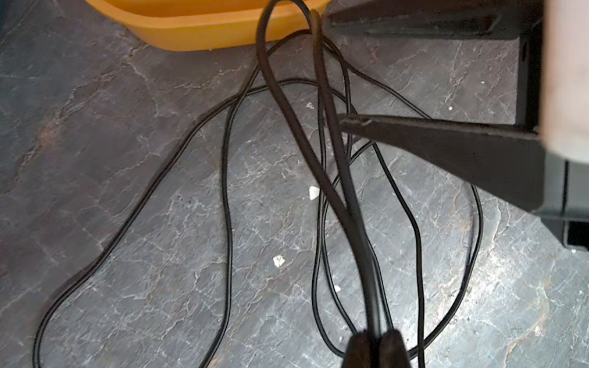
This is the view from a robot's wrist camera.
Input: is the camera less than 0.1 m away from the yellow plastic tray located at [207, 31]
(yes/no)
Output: No.
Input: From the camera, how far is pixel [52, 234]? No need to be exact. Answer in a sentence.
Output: From where the picture was taken, pixel [52, 234] is about 0.28 m away.
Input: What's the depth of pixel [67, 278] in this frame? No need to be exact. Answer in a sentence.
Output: In camera coordinates, pixel [67, 278] has a depth of 0.28 m.
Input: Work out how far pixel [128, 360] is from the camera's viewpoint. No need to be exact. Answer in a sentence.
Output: The photo places pixel [128, 360] at a depth of 0.27 m.
